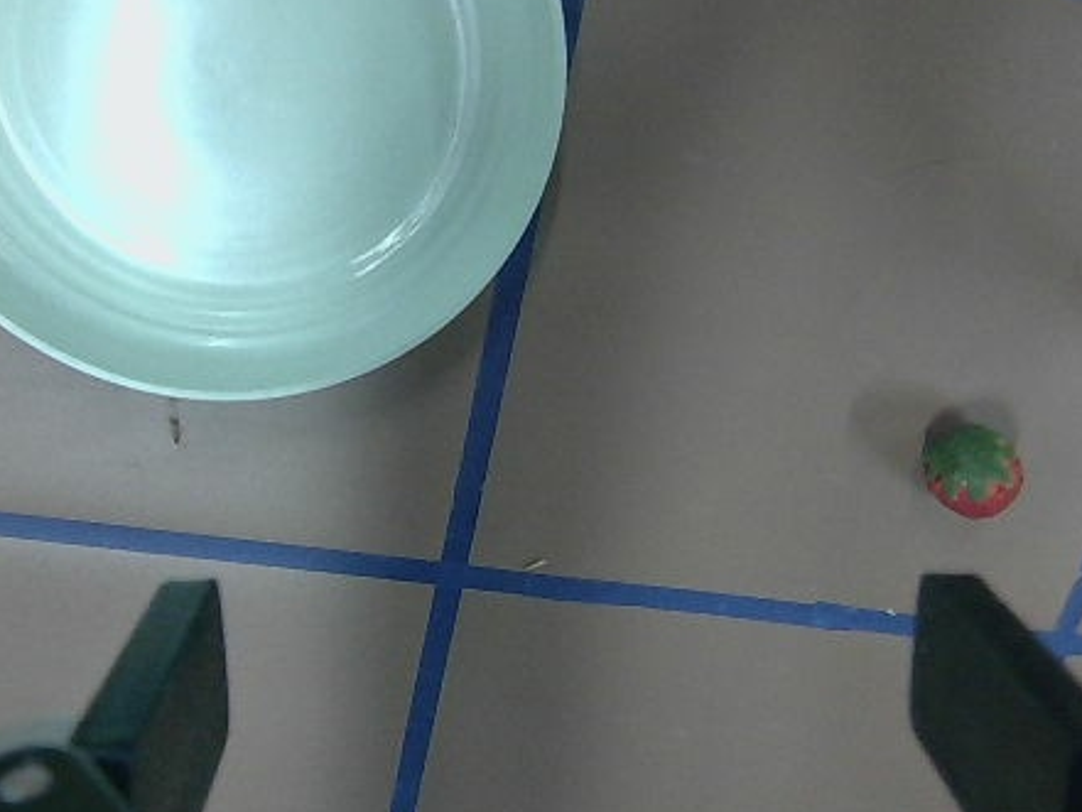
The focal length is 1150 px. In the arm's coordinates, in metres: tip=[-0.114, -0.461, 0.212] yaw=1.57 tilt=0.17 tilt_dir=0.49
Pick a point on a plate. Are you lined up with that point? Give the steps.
Plate: pixel (204, 52)
Where the gripper would land: (479, 230)
Gap right in the image ~ -0.077 m
Gap up in the image ~ 0.053 m
Image right, in the arm's axes = (cos(yaw), sin(yaw)) = (cos(1.57), sin(1.57)) = (0.001, 1.000)
Image up, in the arm's axes = (-sin(yaw), cos(yaw)) = (-1.000, 0.001)
Move = gap right * image right + gap up * image up = -0.077 * (0.001, 1.000) + 0.053 * (-1.000, 0.001) = (-0.053, -0.077) m
Goal = tip + move = (-0.114, -0.461) + (-0.053, -0.077) = (-0.167, -0.538) m
Distance to move = sqrt((-0.053)**2 + (-0.077)**2) = 0.093 m
Lined up (within 0.02 m)? 0.093 >= 0.02, so no
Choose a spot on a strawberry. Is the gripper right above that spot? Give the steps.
Strawberry: pixel (972, 474)
Where the gripper would land: (479, 230)
Gap right in the image ~ 0.160 m
Gap up in the image ~ -0.089 m
Image right, in the arm's axes = (cos(yaw), sin(yaw)) = (cos(1.57), sin(1.57)) = (0.001, 1.000)
Image up, in the arm's axes = (-sin(yaw), cos(yaw)) = (-1.000, 0.001)
Move = gap right * image right + gap up * image up = 0.160 * (0.001, 1.000) + (-0.089) * (-1.000, 0.001) = (0.089, 0.160) m
Goal = tip + move = (-0.114, -0.461) + (0.089, 0.160) = (-0.025, -0.301) m
Distance to move = sqrt(0.089**2 + 0.160**2) = 0.183 m
Lined up (within 0.02 m)? 0.183 >= 0.02, so no
